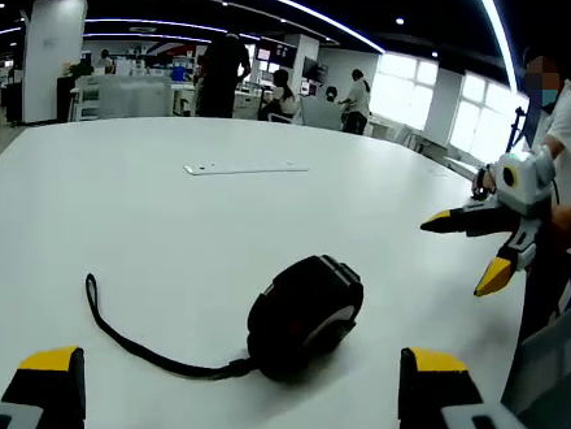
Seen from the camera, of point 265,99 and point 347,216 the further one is point 265,99.
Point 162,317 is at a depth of 200 mm.
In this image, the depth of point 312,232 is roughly 396 mm.
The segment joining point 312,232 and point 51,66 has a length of 5635 mm.
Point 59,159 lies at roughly 428 mm from the camera.
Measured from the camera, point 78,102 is 2088 mm away.
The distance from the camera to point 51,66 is 3005 mm.
